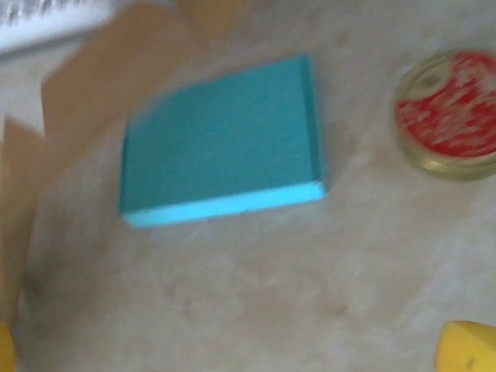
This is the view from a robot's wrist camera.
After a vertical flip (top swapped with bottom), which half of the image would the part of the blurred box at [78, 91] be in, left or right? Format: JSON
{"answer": "left"}
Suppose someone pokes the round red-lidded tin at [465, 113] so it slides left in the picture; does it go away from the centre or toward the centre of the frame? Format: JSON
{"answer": "toward the centre"}
